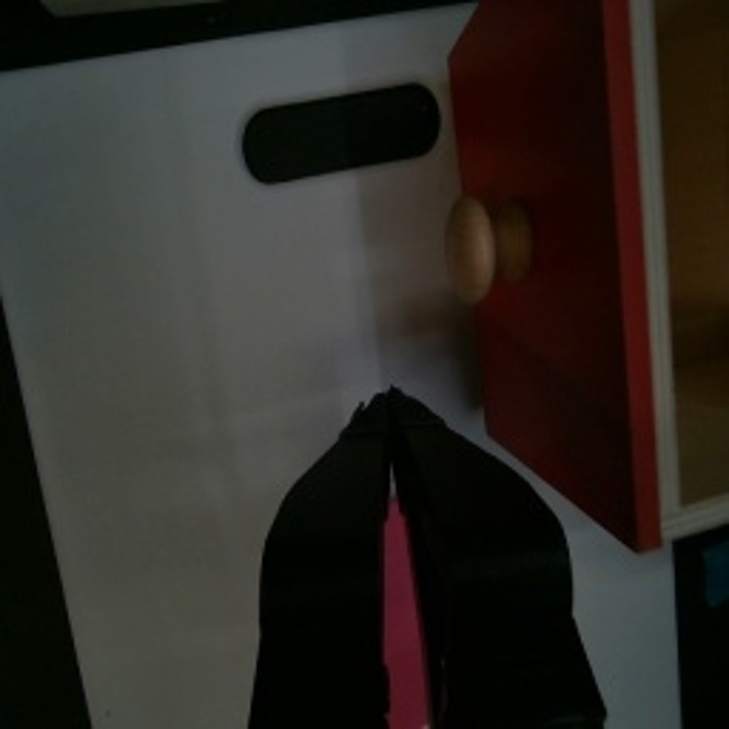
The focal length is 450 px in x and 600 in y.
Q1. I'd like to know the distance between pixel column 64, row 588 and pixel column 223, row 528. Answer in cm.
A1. Pixel column 223, row 528 lies at a distance from pixel column 64, row 588 of about 6.5cm.

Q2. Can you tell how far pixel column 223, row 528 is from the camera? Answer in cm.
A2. The distance from the camera to pixel column 223, row 528 is 18.2cm.

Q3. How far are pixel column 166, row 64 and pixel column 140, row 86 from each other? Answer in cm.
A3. In the real scene, pixel column 166, row 64 and pixel column 140, row 86 are separated by 1.2cm, point to point.

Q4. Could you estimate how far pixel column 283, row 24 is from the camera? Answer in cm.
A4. The distance between the lens and pixel column 283, row 24 is 17.0cm.

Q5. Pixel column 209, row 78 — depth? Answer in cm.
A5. The estimated depth of pixel column 209, row 78 from the camera is 16.9cm.

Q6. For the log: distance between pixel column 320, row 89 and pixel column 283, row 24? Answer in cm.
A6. The real-world distance between pixel column 320, row 89 and pixel column 283, row 24 is approximately 2.2cm.

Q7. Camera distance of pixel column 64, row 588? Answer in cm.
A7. The estimated depth of pixel column 64, row 588 from the camera is 17.6cm.

